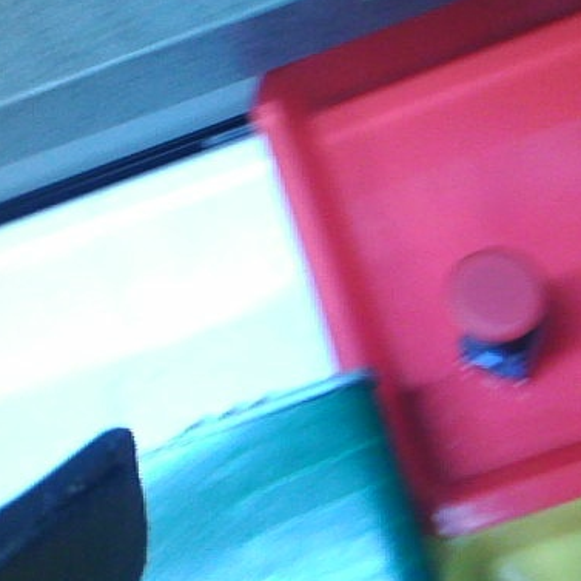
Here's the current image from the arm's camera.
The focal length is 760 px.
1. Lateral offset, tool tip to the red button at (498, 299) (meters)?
Right by 0.038 meters
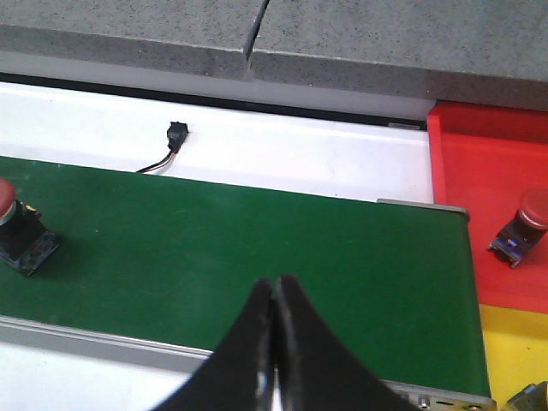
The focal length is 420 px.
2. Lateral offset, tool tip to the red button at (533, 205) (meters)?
Right by 0.216 meters
